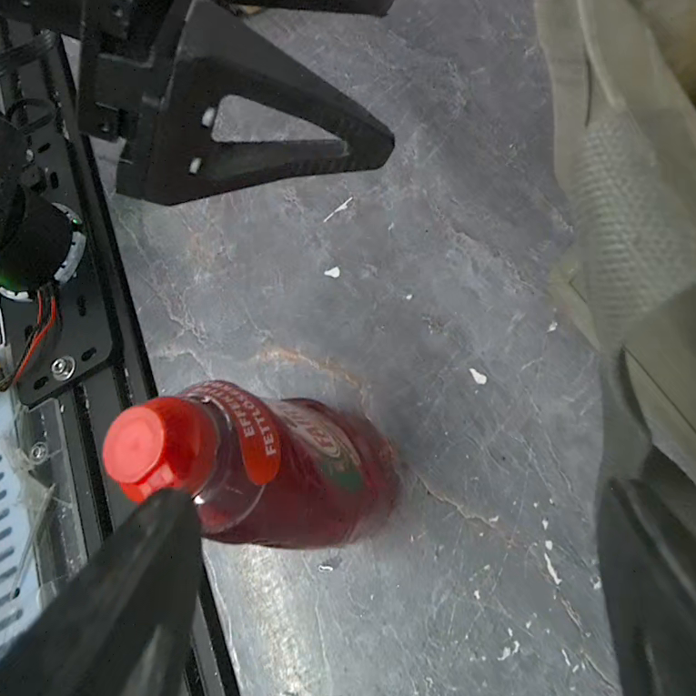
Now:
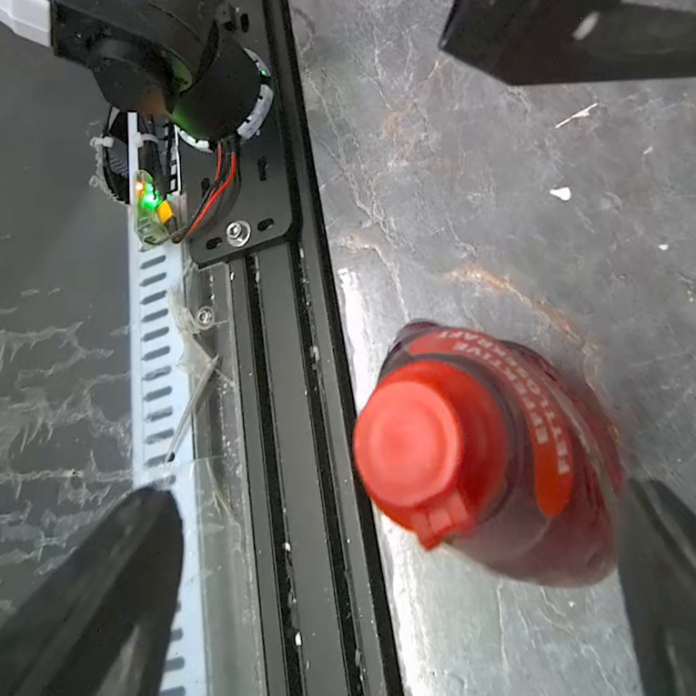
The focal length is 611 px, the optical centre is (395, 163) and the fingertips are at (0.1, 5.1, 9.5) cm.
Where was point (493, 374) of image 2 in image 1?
[214, 400]
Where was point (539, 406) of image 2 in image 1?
[249, 415]
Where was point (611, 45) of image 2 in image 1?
[224, 171]
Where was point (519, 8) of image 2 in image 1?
[149, 164]
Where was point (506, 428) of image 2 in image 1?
[216, 428]
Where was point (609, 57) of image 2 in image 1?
[223, 178]
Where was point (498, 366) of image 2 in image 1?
[220, 395]
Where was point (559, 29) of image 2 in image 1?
[180, 170]
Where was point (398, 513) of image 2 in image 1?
[133, 488]
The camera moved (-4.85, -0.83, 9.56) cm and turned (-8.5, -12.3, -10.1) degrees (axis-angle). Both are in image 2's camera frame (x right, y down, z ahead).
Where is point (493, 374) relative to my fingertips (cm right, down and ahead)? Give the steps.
Match in image 1: (214, 400)
Lens distortion: small
Without the rotation = (214, 400) rotated by (8.5, 12.3, 10.1) degrees = (327, 272)
Shift in x = 327 − 493 = -166 px
Pixels from centre = 327 − 395 = -68 px
Depth = (focal length × move right − pixels from centre × move ahead) / shift = (611 × (-4.85) − (-68) × 9.56) / (-166) = (-2963.35 − (-650.08)) / (-166) = -2313.27 / (-166) = 13.9 cm
Right of the camera ≈ 2.2 cm
Down from the camera ≈ 4.5 cm
From the fingertips = (right, down, depth) − fingertips = (2.2, 4.5, 13.9) − (0.1, 5.1, 9.5) = (2.1, -0.6, 4.4) cm
If I closed now, would that point be between the fingertips? no
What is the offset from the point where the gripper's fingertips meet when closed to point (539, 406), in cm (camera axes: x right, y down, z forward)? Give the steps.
Match in image 1: (249, 415)
Lens distortion: small
Without the rotation = (249, 415) rotated by (8.5, 12.3, 10.1) degrees = (355, 293)
Shift in x = 355 − 539 = -184 px
Pixels from centre = 355 − 395 = -40 px
Depth = (focal length × move right − pixels from centre × move ahead) / shift = (611 × (-4.85) − (-40) × 9.56) / (-184) = (-2963.35 − (-382.4)) / (-184) = -2580.95 / (-184) = 14.0 cm
Right of the camera ≈ 3.3 cm
Down from the camera ≈ 5.2 cm
From the fingertips = (right, down, depth) − fingertips = (3.3, 5.2, 14.0) − (0.1, 5.1, 9.5) = (3.2, 0.1, 4.5) cm
If I closed now, would that point be between the fingertips? no
